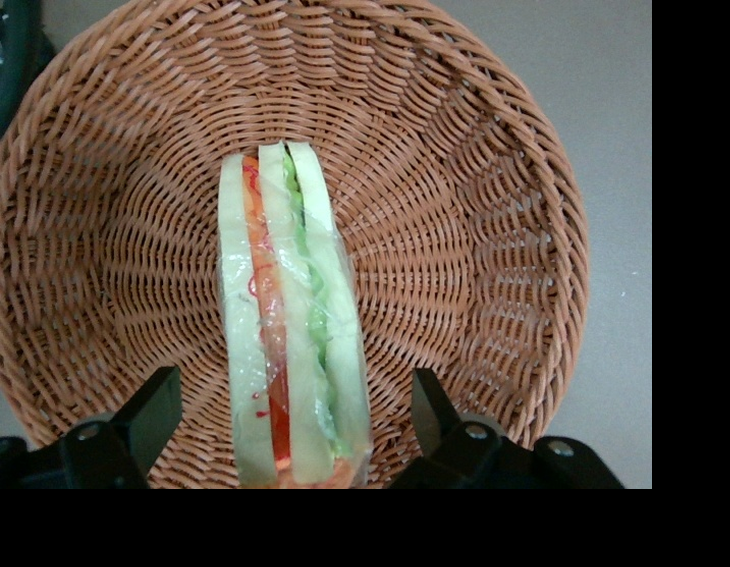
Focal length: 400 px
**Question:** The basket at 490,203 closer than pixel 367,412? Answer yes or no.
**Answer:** No.

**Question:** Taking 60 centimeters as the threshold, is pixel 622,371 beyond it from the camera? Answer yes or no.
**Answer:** No.

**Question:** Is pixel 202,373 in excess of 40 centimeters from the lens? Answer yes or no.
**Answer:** No.

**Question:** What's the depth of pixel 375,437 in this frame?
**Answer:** 23.6 centimeters.

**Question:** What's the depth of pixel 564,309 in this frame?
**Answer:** 17.8 centimeters.

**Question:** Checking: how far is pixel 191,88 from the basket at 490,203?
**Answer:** 16.9 centimeters.

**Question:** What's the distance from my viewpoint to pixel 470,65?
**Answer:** 16.9 centimeters.

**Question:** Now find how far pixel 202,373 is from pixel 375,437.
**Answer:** 11.0 centimeters.

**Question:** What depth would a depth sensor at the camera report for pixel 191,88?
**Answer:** 20.9 centimeters.

